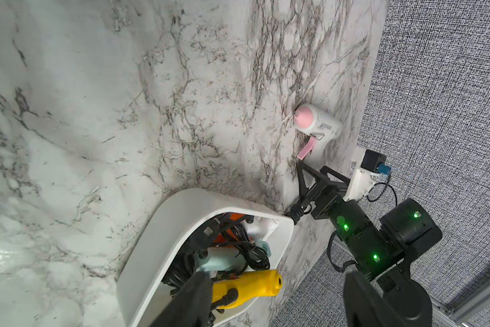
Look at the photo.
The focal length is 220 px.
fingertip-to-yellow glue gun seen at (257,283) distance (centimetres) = 19
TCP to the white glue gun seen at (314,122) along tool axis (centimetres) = 26
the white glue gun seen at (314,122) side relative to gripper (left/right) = right
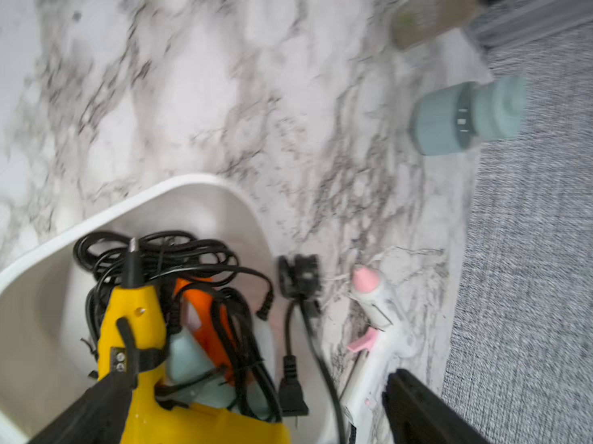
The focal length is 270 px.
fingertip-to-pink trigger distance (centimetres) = 28
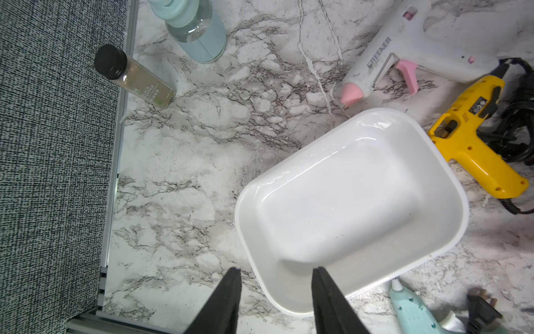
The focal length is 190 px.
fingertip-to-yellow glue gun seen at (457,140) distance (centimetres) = 27
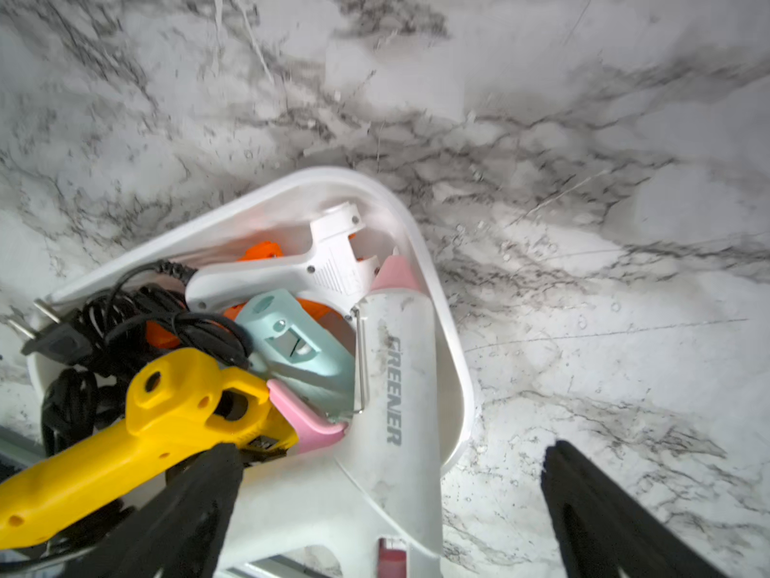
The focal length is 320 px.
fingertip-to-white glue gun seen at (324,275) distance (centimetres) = 11
